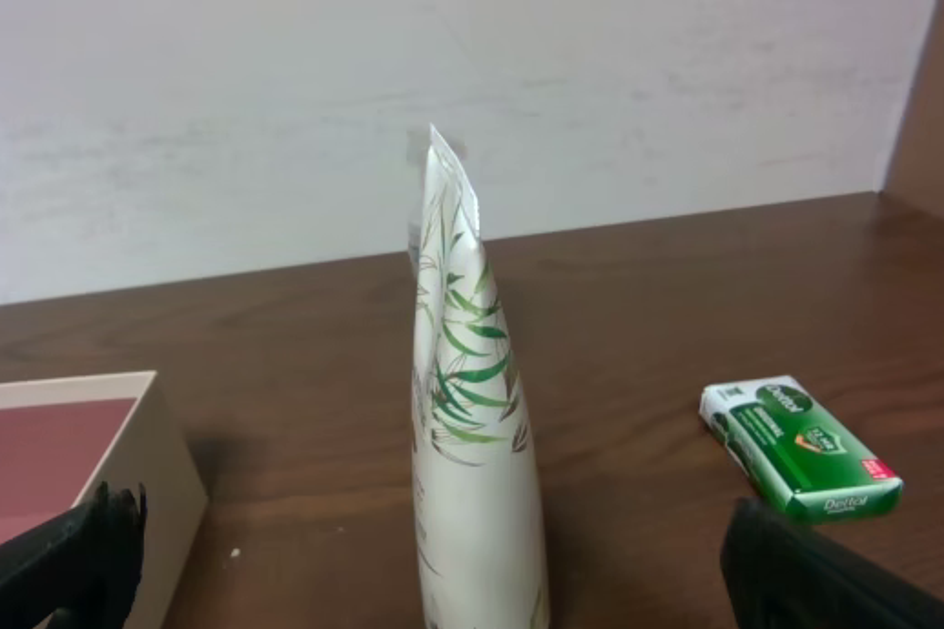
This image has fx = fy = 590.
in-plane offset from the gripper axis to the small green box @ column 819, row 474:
right 182 millimeters, down 107 millimeters
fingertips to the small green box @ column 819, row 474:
260 millimeters
